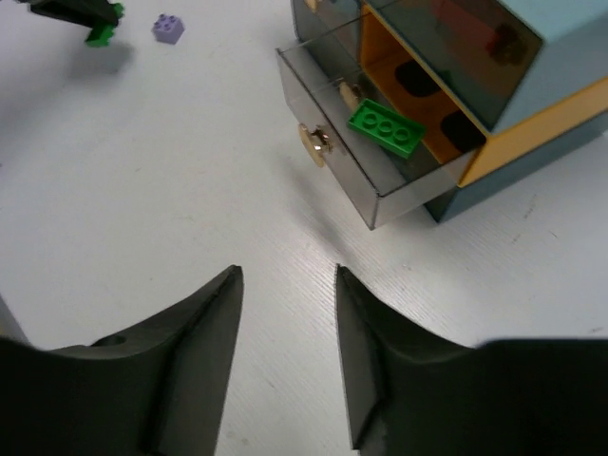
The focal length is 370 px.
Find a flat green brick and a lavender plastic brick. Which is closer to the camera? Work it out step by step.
Flat green brick: pixel (386, 127), depth ~ 33.7 cm
Lavender plastic brick: pixel (168, 28), depth ~ 51.8 cm
Depths: 33.7 < 51.8
Closer to the camera: flat green brick
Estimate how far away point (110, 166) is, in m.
0.46
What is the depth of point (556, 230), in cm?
38.4
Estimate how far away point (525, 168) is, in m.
0.37
